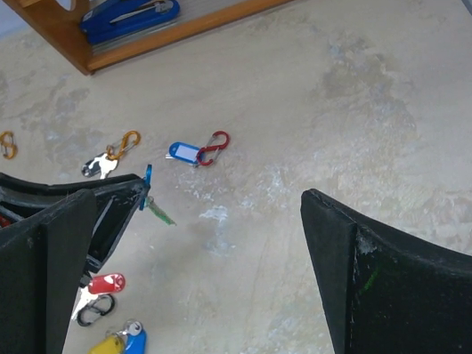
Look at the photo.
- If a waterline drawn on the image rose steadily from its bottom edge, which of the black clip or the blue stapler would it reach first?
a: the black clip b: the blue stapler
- a
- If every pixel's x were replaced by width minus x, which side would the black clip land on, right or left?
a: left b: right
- b
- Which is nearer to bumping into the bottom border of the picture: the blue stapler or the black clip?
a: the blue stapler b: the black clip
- b
